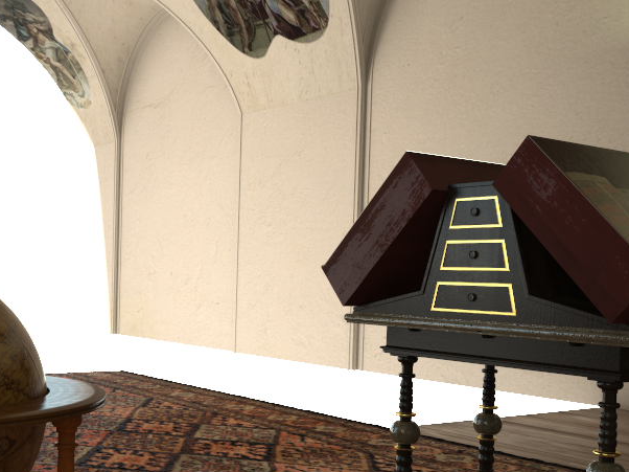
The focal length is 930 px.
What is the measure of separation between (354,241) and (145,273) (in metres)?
14.9

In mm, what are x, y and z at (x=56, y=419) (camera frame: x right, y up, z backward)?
(-712, -504, -2493)

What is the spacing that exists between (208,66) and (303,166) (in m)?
3.72

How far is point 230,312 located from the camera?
16563 mm

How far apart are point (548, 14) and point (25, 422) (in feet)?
33.9

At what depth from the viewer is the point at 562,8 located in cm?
1142

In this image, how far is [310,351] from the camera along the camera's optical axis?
14.6 metres

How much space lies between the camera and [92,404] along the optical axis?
8.80ft

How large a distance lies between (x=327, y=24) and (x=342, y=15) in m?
0.37

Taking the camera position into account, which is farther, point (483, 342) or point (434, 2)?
point (434, 2)

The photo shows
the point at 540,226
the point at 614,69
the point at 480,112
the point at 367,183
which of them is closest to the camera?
the point at 540,226

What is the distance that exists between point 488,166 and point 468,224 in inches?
24.5

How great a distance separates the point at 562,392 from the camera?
11054mm

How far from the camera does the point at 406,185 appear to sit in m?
4.40

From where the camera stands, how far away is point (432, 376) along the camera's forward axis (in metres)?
12.7

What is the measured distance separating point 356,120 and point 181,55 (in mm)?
5651

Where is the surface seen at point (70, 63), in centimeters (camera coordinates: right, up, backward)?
(-522, 368, -1986)

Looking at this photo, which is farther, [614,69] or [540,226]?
[614,69]

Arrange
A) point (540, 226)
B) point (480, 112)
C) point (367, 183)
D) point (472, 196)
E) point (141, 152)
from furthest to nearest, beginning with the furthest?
1. point (141, 152)
2. point (367, 183)
3. point (480, 112)
4. point (472, 196)
5. point (540, 226)

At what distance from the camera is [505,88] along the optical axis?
473 inches

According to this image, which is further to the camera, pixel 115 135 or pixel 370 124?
pixel 115 135

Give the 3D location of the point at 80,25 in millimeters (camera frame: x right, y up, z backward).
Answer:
(-4668, 4183, -18630)

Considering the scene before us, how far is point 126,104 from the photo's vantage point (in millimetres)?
19996
